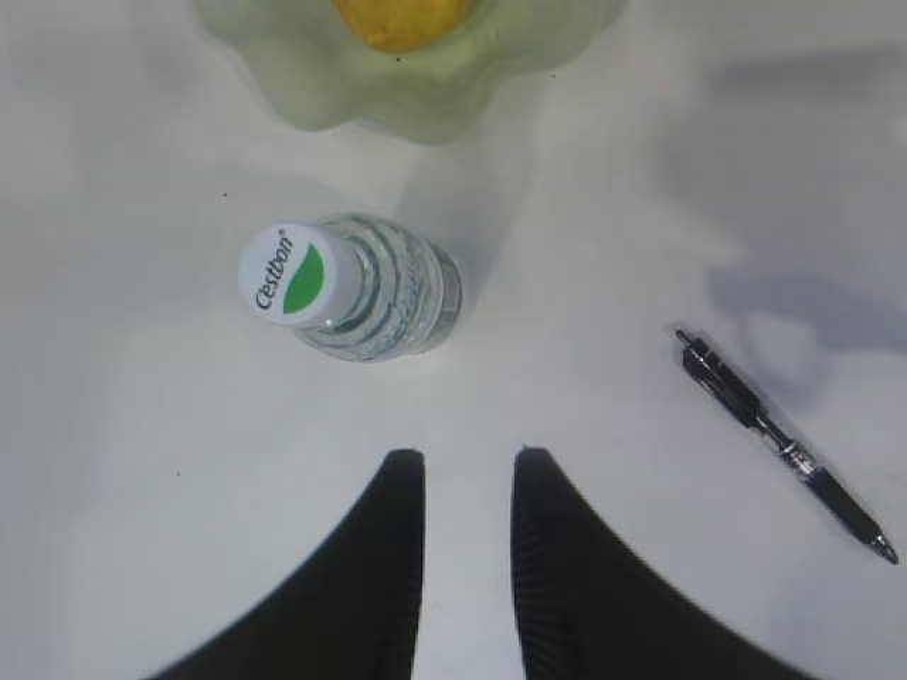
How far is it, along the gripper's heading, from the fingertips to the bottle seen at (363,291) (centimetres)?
approx. 11.0 centimetres
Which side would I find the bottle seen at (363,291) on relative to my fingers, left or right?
left
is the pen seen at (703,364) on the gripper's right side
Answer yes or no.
yes
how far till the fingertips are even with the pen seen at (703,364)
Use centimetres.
approx. 21.6 centimetres
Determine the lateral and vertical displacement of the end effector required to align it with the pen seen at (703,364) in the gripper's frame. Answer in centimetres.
right: 12.0 centimetres; down: 7.4 centimetres
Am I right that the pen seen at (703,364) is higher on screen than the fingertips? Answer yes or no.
yes
